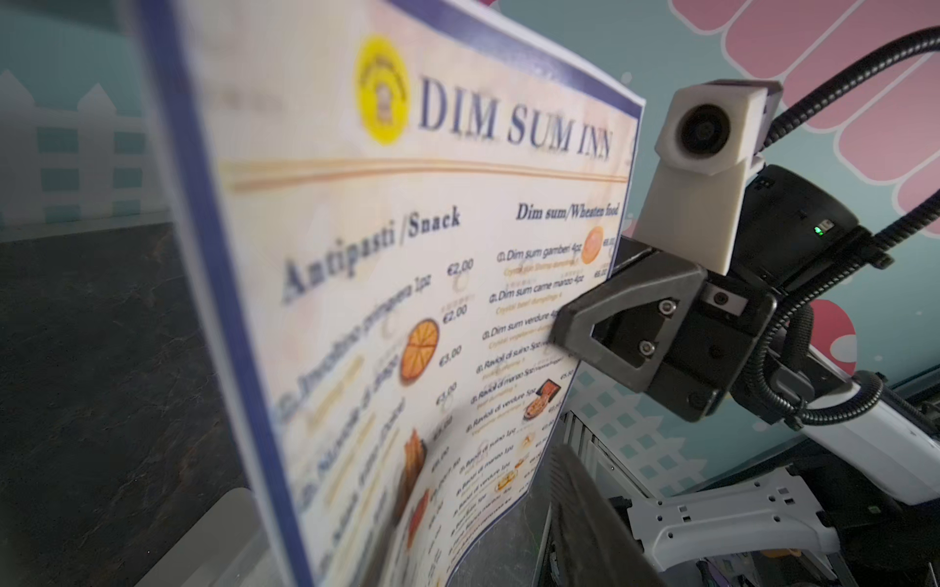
| fingertips to the menu @ column 396, row 153 | 83 mm |
